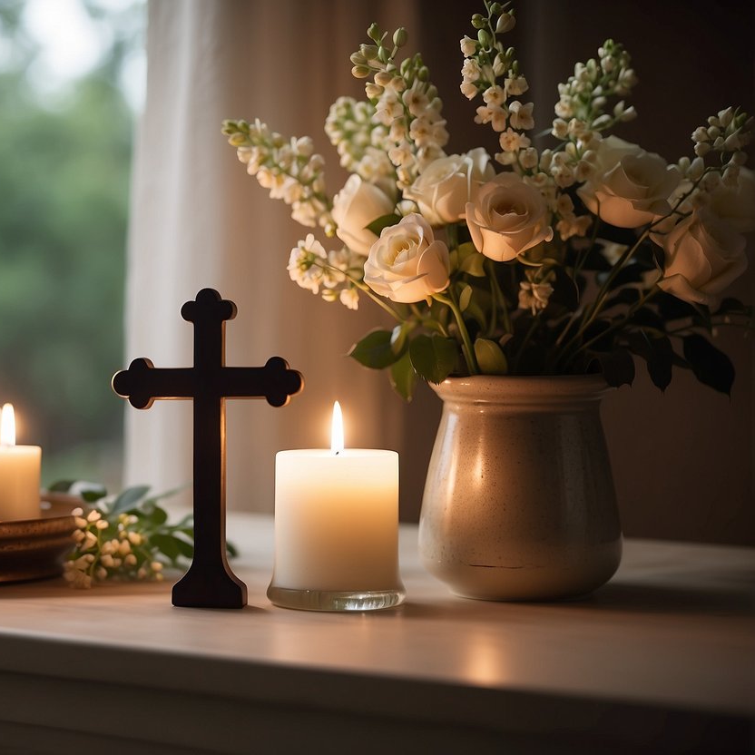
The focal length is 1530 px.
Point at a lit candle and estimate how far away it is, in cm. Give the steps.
Position in the image: (336, 527)
Opposite edges: (334, 609), (336, 402)
Apparent size = √((336 − 334)² + (609 − 402)²) = 207 px
True size ≈ 14.4 cm
Depth = focal length × true size / apparent size = 1530 × 14.4 / 207 = 106.4 cm
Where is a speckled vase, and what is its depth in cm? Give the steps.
Position in the image: (521, 490)
Opposite edges: (518, 600), (521, 377)
Apparent size = √((521 − 518)² + (600 − 377)²) = 223 px
True size ≈ 15.8 cm
Depth = focal length × true size / apparent size = 1530 × 15.8 / 223 = 108.4 cm
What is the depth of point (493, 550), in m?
1.083
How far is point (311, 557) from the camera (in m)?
1.066
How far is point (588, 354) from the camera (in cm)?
110.6
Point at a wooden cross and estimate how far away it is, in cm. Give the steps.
Position in the image: (208, 438)
Opposite edges: (206, 289), (210, 608)
Apparent size = √((210 − 206)² + (608 − 289)²) = 319 px
True size ≈ 22.8 cm
Depth = focal length × true size / apparent size = 1530 × 22.8 / 319 = 109.4 cm
